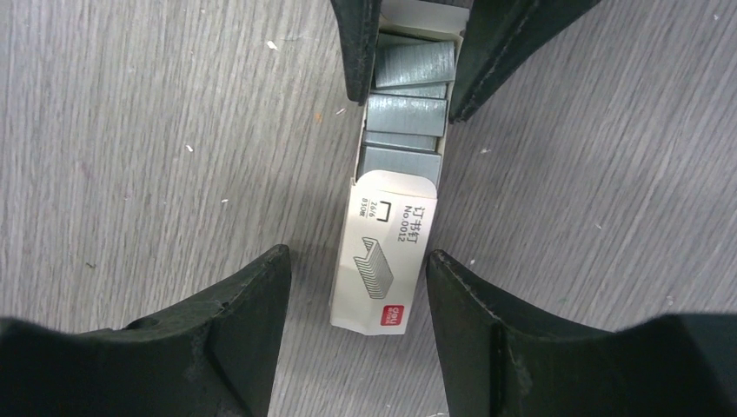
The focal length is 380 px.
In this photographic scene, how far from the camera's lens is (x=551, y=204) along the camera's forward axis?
5.74 inches

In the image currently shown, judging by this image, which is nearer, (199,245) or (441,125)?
(441,125)

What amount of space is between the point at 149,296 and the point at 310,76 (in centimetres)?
11.4

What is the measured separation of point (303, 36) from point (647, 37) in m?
0.12

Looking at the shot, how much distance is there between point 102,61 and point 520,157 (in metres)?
0.16

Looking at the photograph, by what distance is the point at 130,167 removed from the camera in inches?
5.70

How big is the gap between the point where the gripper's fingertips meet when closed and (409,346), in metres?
0.05

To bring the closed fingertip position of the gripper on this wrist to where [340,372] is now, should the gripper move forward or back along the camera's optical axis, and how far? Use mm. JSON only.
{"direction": "forward", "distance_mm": 19}

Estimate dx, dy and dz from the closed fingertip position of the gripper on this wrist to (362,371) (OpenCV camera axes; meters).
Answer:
(0.003, 0.053, 0.018)

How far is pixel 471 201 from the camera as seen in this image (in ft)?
0.48

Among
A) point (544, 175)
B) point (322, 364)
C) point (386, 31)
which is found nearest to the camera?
point (386, 31)

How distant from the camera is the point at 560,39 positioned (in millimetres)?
130

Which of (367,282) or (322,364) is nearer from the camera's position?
(367,282)

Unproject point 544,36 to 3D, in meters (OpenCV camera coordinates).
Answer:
(0.039, -0.038, 0.080)

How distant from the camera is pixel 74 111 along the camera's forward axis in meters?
0.14

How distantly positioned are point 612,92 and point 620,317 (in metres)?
0.09

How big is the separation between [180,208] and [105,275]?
0.05 metres

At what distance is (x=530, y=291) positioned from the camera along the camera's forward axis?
0.16 metres

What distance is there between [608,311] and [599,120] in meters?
0.08

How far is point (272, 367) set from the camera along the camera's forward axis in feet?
0.40

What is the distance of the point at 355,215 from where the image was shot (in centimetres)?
12.8

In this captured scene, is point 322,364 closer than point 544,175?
No

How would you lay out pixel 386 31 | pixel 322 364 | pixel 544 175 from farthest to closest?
pixel 322 364, pixel 544 175, pixel 386 31

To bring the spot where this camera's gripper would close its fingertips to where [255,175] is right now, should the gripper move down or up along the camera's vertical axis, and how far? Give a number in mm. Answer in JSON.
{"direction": "up", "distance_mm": 33}

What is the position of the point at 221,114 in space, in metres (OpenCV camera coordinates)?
(-0.053, -0.037, 0.139)

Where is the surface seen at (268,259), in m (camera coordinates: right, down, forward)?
(-0.033, 0.016, 0.129)

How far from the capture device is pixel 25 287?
15.9 cm
